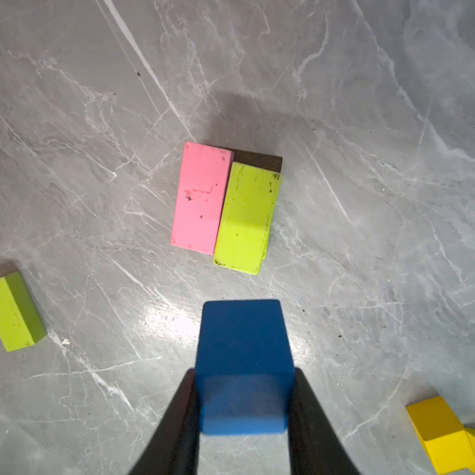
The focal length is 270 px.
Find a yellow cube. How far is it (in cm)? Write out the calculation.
Location: (439, 429)
Opposite edges: (421, 443), (463, 426)
Size in the image = √((463 − 421)² + (443 − 426)²) = 45 px
Actual size ≈ 3.2 cm
Depth = focal length × actual size / size in the image = 270 × 3.2 / 45 = 19.2 cm
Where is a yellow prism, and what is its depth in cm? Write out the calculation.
Location: (254, 183)
Opposite edges: (236, 269), (257, 167)
Size in the image = √((257 − 236)² + (269 − 167)²) = 104 px
Actual size ≈ 5.9 cm
Depth = focal length × actual size / size in the image = 270 × 5.9 / 104 = 15.3 cm
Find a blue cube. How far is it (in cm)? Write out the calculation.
Location: (243, 363)
Opposite edges: (195, 368), (294, 366)
Size in the image = √((294 − 195)² + (368 − 366)²) = 99 px
Actual size ≈ 3.0 cm
Depth = focal length × actual size / size in the image = 270 × 3.0 / 99 = 8.2 cm
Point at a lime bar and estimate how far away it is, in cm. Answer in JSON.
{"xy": [5, 299], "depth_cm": 22.4}
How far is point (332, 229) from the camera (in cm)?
20.1
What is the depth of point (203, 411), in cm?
8.2
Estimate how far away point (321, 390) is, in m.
0.228
